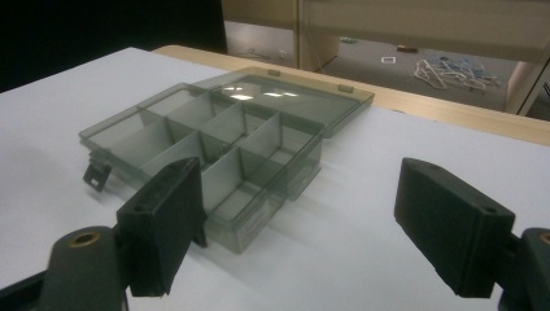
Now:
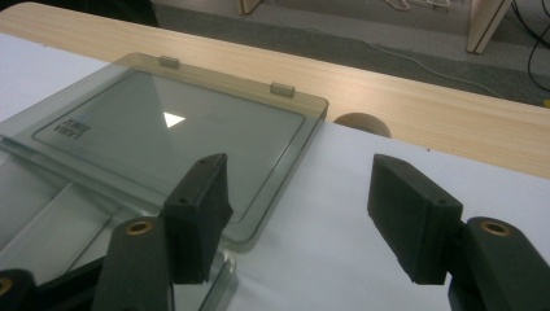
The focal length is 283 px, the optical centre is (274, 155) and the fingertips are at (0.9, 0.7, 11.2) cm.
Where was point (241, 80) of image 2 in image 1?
[320, 83]
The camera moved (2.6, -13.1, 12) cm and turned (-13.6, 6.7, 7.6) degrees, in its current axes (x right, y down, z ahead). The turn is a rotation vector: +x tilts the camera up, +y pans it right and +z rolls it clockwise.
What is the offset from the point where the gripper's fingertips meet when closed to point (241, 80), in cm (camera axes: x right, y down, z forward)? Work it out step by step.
In image 1: (320, 83)
Lens distortion: small
With the camera's turn undone = (320, 83) rotated by (13.6, -6.7, -7.6) degrees = (274, 3)
Disparity in y = 3 - 80 = -77 px
Pixels from centre = 3 - 155 = -152 px
Depth = (focal length × move down - pixels from centre × move ahead) / disparity = (283 × (-13.1) - (-152) × 12) / (-77) = (-3707.3 - (-1824)) / (-77) = -1883.3 / (-77) = 24.5 cm
Right of the camera = (x - centre x) × depth / focal length = (241 - 274) × 24.5 / 283 = -2.9 cm
Down from the camera = (y - centre y) × depth / focal length = (80 - 155) × 24.5 / 283 = -6.5 cm
From the fingertips = (right, down, depth) - fingertips = (-2.9, -6.5, 24.5) - (0.9, 0.7, 11.2) = (-3.8, -7.2, 13.3) cm
If I closed now, would that point be between the fingertips? no
